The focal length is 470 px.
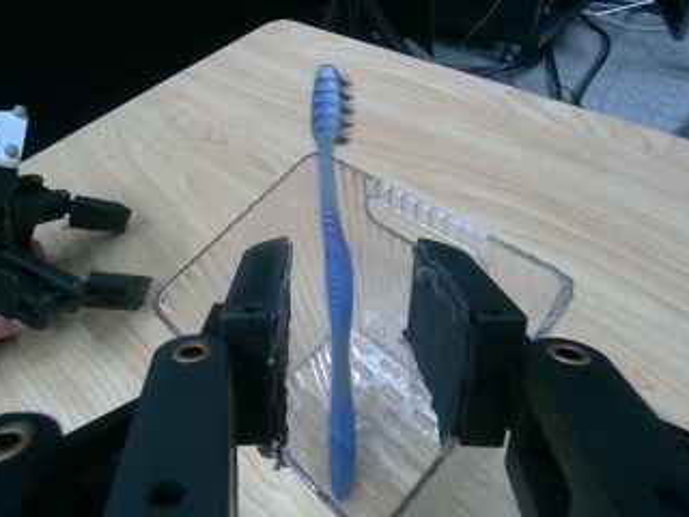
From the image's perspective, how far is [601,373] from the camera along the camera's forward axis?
67 mm

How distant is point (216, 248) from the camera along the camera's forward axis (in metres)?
0.174

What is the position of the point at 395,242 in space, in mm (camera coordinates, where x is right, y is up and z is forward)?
(20, 7, 191)

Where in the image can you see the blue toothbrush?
[334,268]

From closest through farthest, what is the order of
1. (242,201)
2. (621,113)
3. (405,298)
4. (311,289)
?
1. (405,298)
2. (311,289)
3. (242,201)
4. (621,113)

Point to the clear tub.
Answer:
[496, 259]

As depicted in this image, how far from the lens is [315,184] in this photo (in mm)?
198

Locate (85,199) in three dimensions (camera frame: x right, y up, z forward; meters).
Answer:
(-0.188, 0.043, 0.324)

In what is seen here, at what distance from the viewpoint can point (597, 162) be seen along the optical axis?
1.096ft

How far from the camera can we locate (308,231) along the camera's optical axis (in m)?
0.210

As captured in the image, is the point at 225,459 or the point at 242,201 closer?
the point at 225,459

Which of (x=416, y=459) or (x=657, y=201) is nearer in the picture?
(x=416, y=459)

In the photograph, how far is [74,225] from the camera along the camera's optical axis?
1.069 ft

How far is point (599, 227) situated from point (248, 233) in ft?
0.732

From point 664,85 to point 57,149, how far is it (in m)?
1.547

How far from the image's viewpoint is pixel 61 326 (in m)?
0.297

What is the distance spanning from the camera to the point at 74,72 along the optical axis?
0.932 meters

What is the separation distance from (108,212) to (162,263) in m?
0.059

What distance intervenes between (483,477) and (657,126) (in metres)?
1.365
